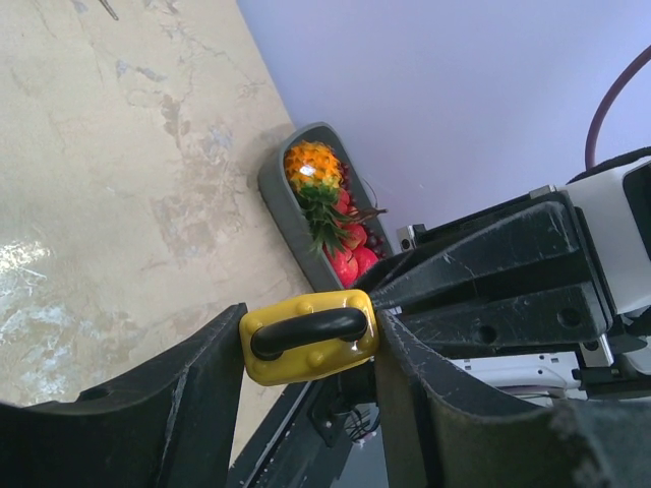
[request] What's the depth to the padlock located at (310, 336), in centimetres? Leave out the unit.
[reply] 11.4
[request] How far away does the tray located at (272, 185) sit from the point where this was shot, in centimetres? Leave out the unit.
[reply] 59.0
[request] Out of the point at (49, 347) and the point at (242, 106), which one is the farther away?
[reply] point at (242, 106)
